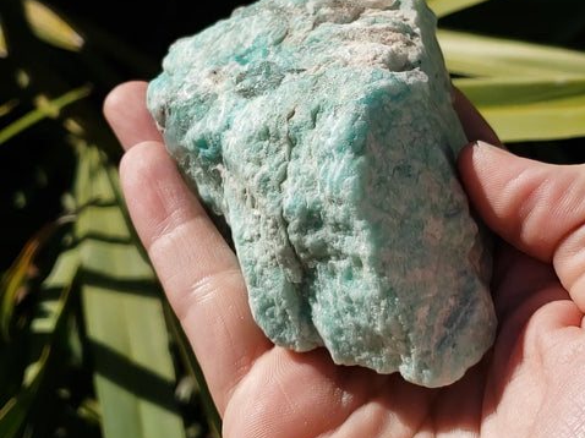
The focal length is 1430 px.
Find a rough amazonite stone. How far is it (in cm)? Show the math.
Location: (337, 171)
Endpoints: (257, 3), (435, 382)
Apparent size = √((435 - 257)² + (382 - 3)²) = 419 px
Physical size ≈ 8.0 cm
Distance = focal length · physical size / apparent size = 1430 · 8.0 / 419 = 27.3 cm
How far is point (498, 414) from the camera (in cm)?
26.6
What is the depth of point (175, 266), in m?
0.294
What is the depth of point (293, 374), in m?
0.282
